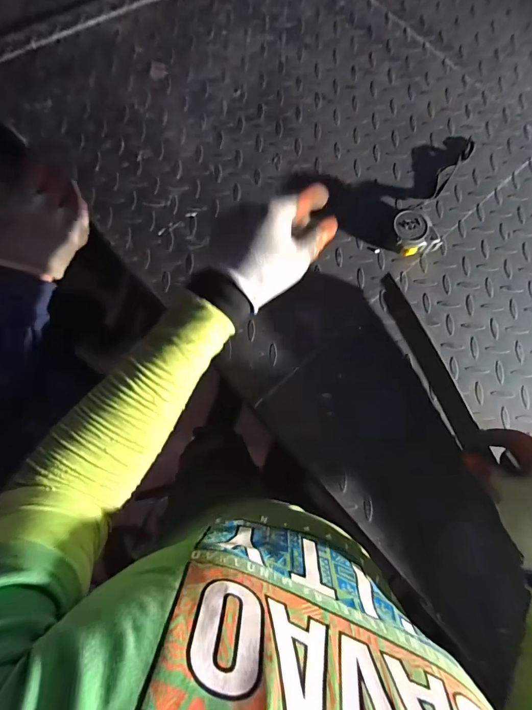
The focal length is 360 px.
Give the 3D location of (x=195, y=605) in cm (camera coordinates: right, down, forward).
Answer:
(-3.9, 14.1, 20.3)

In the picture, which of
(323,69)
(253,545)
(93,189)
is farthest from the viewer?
(323,69)

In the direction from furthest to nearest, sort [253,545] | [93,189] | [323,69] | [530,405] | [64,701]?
[323,69] > [93,189] > [530,405] > [253,545] > [64,701]

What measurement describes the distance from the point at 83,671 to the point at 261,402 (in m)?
0.331

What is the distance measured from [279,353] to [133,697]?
368 millimetres

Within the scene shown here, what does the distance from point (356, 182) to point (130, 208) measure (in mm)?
336

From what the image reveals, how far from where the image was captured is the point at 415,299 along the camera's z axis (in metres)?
0.498

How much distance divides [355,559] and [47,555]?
0.272m

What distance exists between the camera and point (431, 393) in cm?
46.7

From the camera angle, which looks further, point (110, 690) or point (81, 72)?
point (81, 72)

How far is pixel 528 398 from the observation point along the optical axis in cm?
46.9

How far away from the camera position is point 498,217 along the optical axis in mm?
524

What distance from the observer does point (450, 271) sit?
0.509m

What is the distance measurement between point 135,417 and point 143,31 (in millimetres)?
645

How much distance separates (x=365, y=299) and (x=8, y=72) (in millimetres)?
653

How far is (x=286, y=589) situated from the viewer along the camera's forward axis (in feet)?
0.805

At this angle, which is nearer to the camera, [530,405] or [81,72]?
[530,405]

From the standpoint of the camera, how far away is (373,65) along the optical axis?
585mm

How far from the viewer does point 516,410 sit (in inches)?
18.39

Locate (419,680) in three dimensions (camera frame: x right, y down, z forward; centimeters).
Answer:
(9.4, 20.0, 22.2)

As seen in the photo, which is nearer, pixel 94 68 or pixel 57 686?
pixel 57 686

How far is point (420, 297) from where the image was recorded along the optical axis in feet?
1.637

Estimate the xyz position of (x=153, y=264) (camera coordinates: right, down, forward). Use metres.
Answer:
(-0.156, -0.125, 0.502)
